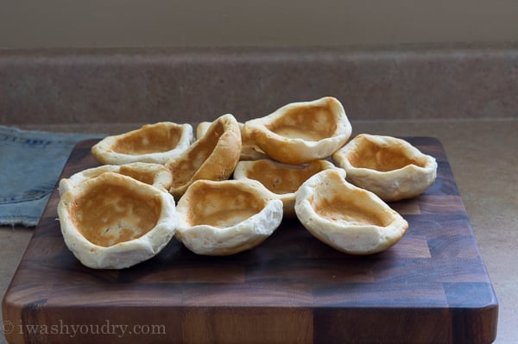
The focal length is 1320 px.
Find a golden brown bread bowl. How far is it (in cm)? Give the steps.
Pixel: (116, 221)
Endpoints: (60, 221), (175, 221)
Span in the image = 175 - 60 = 115 px
Actual span ≈ 10.0 cm
Depth = focal length · actual span / span in the image = 1320 · 10.0 / 115 = 114.8 cm
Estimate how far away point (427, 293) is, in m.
1.067
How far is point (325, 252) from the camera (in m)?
1.130
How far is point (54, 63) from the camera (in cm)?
151.1
